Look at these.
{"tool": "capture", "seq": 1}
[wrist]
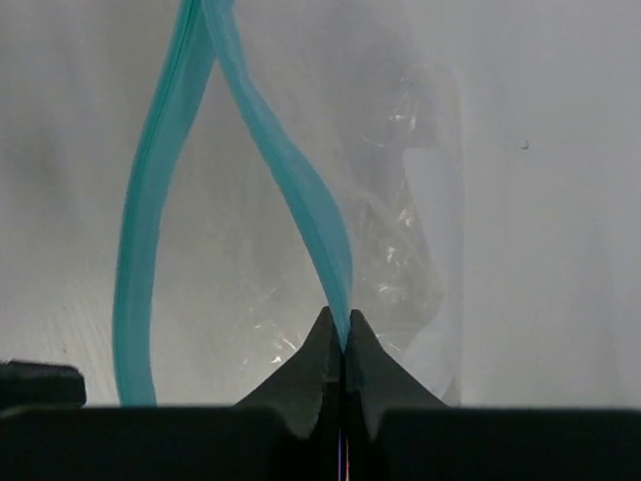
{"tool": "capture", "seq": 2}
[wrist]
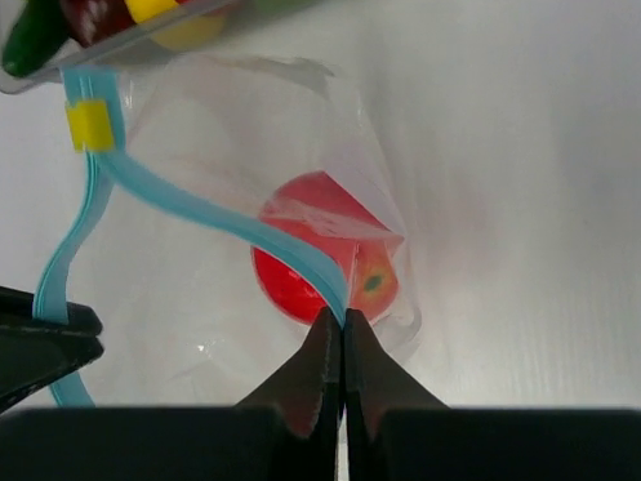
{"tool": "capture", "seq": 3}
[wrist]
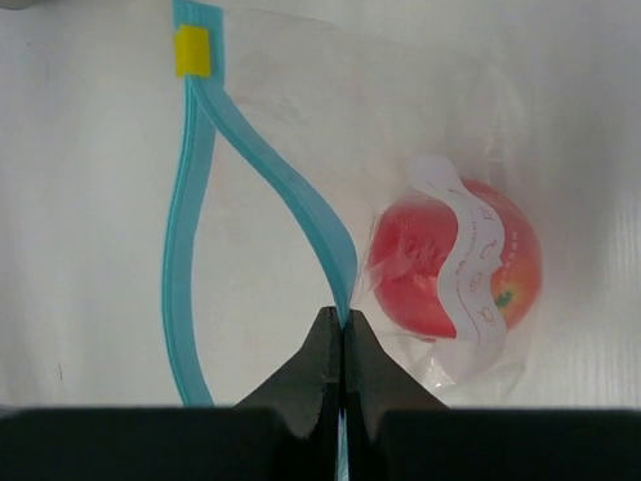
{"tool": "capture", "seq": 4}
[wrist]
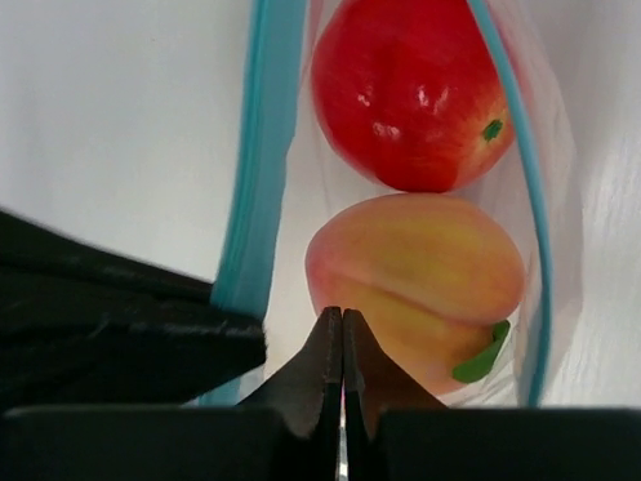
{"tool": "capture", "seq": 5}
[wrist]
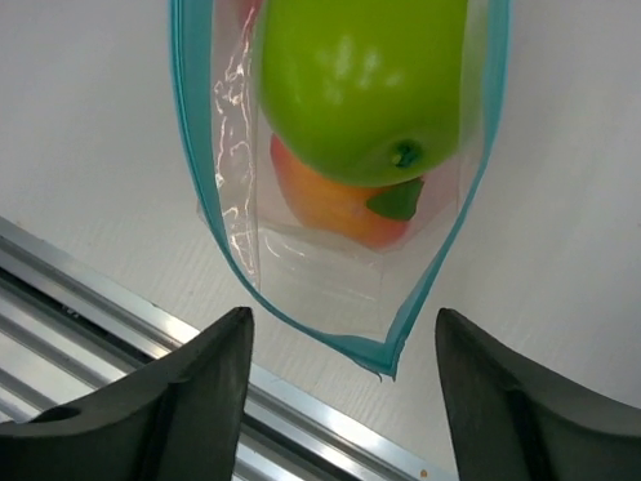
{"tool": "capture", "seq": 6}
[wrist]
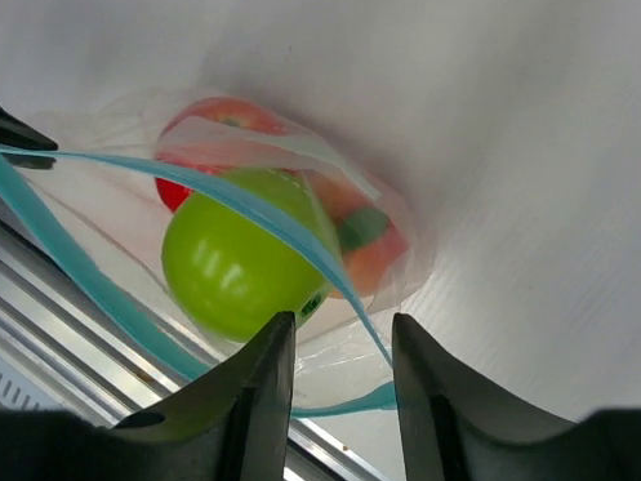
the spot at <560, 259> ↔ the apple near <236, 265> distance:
7.9 inches.
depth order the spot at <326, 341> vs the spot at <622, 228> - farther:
The spot at <326, 341>.
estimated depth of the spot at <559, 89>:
11.3 inches.
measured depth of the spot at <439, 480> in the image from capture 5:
10.8 inches.
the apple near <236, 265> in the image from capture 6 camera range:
8.4 inches.
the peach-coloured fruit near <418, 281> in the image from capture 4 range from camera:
6.2 inches.
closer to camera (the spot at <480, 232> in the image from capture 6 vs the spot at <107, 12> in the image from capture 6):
The spot at <480, 232> in the image from capture 6.
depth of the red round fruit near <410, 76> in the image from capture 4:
6.4 inches.
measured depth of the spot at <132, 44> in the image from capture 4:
11.8 inches.
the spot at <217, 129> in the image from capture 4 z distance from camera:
11.3 inches.
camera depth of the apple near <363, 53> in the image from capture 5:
5.2 inches.
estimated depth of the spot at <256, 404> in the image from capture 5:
11.7 inches.
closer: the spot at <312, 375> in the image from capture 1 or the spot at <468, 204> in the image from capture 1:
The spot at <312, 375> in the image from capture 1.
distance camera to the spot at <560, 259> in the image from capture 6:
11.7 inches.
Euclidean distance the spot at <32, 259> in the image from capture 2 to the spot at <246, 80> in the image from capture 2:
14.3 inches.
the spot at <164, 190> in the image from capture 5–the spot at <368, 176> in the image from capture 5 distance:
7.3 inches.
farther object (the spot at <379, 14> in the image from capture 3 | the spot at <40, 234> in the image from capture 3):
The spot at <40, 234> in the image from capture 3.
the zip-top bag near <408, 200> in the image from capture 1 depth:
10.7 inches.
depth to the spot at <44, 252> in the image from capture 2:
23.0 inches.
